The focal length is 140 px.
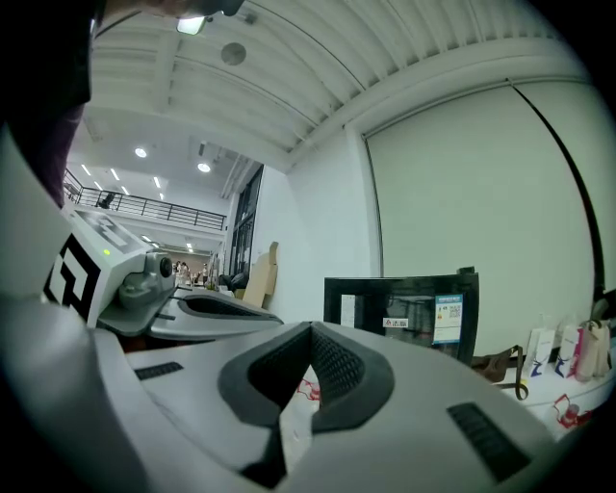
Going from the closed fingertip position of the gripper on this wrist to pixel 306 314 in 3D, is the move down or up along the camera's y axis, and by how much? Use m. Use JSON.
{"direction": "down", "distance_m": 0.608}

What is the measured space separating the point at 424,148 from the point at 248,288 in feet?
9.12

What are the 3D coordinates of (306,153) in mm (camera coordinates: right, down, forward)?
(-74, -1396, 1928)

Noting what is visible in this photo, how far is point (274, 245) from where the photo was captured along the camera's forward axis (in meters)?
2.04

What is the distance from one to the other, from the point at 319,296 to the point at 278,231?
119.0 centimetres

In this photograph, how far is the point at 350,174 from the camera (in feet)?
4.16

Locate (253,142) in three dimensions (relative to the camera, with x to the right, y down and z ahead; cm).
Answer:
(-82.6, -150.1, 173.3)

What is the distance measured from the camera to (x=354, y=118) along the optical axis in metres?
1.30

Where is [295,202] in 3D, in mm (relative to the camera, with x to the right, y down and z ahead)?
(-208, -607, 1886)

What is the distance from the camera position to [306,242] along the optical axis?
1.58 m

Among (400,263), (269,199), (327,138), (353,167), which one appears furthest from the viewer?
(269,199)

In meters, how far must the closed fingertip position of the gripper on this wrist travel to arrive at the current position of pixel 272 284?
1.89

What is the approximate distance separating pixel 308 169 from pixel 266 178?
168.2 cm

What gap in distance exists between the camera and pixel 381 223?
3.784 feet

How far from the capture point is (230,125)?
1478mm

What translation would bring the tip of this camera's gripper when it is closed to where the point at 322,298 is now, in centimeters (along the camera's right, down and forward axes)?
(10.9, 39.7, 116.7)

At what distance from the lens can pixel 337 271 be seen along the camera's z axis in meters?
1.21

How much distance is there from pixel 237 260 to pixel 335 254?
14.454 feet

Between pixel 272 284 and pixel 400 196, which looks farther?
pixel 272 284

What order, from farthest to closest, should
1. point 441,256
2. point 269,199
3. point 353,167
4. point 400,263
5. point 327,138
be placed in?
1. point 269,199
2. point 327,138
3. point 353,167
4. point 400,263
5. point 441,256

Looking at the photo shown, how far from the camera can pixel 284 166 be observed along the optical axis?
2.13 meters

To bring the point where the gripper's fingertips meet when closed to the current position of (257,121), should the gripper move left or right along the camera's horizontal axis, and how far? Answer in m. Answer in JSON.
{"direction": "left", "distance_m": 0.721}

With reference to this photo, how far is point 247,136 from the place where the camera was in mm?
1664

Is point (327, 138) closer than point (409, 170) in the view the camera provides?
No

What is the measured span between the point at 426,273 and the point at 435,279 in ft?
2.19

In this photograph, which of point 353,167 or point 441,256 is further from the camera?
point 353,167

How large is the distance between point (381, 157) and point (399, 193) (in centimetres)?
47.9
